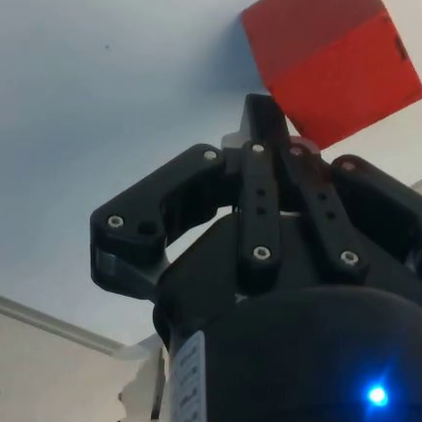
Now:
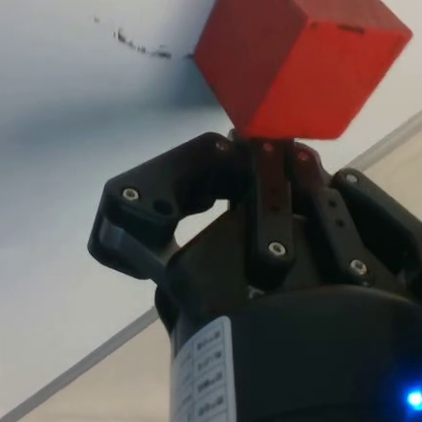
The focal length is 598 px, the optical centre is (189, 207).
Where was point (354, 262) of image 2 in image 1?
moved
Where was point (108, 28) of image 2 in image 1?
out of view
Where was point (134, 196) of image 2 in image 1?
moved
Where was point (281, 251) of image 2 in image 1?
moved
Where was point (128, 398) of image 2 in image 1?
hidden
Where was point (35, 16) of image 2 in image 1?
out of view
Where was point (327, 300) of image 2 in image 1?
on the gripper
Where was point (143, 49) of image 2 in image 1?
out of view
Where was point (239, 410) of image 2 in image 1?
on the gripper
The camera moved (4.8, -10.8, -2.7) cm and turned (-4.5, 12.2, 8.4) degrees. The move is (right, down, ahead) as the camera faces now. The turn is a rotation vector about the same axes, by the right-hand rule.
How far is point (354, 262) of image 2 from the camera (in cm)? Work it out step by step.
In image 1: it moved, so can't triangulate
Depth ~ 14.0 cm
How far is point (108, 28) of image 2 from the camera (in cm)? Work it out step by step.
In image 1: out of view, so can't triangulate
Depth ~ 21.7 cm
